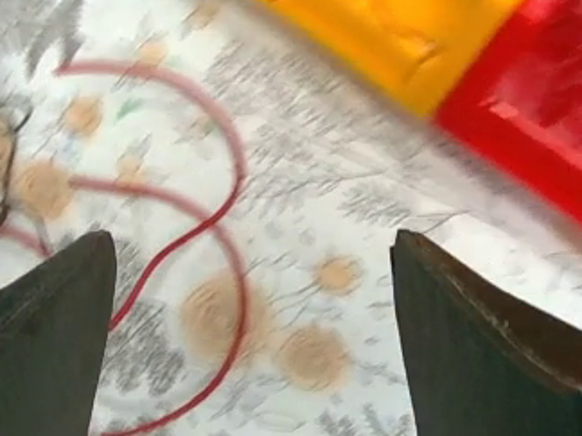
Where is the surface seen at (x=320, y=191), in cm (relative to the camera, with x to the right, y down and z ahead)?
(1.3, -1.2, 31.6)

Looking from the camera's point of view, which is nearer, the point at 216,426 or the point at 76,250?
the point at 76,250

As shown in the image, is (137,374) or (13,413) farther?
(137,374)

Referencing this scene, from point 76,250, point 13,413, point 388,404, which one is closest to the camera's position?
point 13,413

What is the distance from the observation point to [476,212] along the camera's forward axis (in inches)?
12.20

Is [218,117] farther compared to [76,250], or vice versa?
[218,117]

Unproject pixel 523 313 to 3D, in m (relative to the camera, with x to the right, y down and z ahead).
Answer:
(0.032, 0.013, 0.101)

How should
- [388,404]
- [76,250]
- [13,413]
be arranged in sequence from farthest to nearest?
[388,404] → [76,250] → [13,413]

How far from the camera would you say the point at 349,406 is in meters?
0.318

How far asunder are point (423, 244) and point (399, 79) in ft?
0.504

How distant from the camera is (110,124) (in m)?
0.326

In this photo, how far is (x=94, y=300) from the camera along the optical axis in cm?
13.0

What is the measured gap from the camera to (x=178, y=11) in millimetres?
321

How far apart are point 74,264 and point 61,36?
0.790 ft

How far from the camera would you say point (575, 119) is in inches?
11.88

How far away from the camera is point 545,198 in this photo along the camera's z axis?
0.279m

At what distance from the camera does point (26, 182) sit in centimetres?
33.0

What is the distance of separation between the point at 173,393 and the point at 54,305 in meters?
0.231

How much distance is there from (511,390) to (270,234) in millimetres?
239

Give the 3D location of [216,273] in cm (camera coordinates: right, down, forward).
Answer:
(-3.4, 2.5, 32.2)

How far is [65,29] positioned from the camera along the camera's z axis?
12.87 inches

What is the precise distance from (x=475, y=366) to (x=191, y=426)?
25.0 centimetres

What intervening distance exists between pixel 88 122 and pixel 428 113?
157 mm
